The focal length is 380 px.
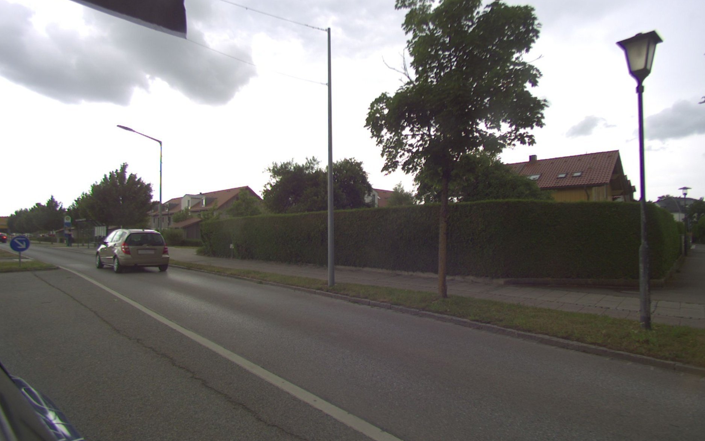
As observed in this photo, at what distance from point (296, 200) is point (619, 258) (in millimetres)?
21387

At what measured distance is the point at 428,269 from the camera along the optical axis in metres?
11.5

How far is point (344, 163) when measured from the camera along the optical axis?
2632 cm

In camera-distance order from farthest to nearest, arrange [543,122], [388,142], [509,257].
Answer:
1. [509,257]
2. [388,142]
3. [543,122]

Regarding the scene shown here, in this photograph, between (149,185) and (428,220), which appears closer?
(428,220)

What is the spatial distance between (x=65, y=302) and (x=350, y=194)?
60.4 feet

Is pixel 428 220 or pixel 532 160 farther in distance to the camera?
pixel 532 160

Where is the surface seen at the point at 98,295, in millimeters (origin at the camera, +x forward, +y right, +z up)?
(8379, -5781, -1655)

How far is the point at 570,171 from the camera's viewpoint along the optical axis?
96.9 feet

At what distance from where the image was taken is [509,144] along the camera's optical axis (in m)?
6.65

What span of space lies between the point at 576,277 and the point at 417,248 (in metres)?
4.50

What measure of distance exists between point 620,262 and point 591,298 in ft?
9.69

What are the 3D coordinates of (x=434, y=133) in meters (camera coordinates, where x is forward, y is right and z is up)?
(7.97, 1.72, 1.78)

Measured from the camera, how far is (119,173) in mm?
32383

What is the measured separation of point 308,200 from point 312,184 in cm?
238

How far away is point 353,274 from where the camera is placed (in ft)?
40.8

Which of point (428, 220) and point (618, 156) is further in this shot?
point (618, 156)

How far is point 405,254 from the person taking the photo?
11.9 metres

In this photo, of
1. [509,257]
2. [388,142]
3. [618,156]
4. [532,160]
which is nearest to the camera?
[388,142]

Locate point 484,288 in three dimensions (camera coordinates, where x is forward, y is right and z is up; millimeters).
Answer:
(9410, 3270, -1638)

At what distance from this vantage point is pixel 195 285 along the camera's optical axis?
10535mm

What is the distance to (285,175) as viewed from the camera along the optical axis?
2528 centimetres

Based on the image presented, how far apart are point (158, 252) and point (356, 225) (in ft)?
22.7
